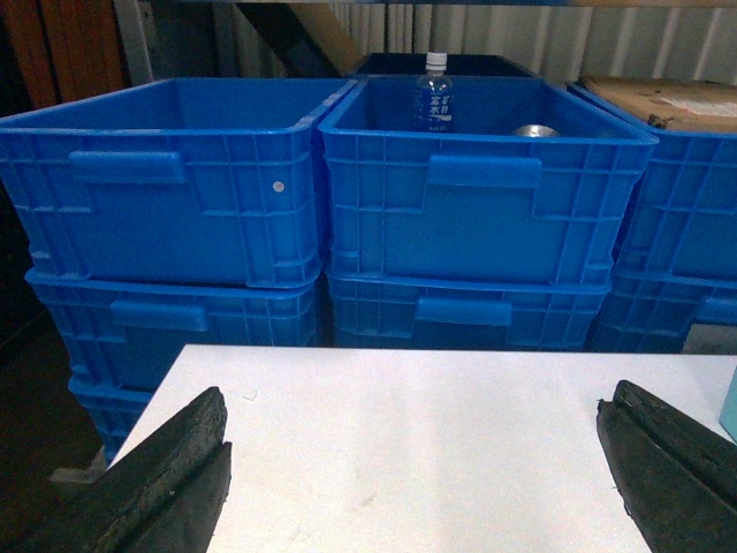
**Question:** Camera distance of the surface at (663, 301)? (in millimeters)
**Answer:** 536

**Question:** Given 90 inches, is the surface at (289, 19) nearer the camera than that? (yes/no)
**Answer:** yes

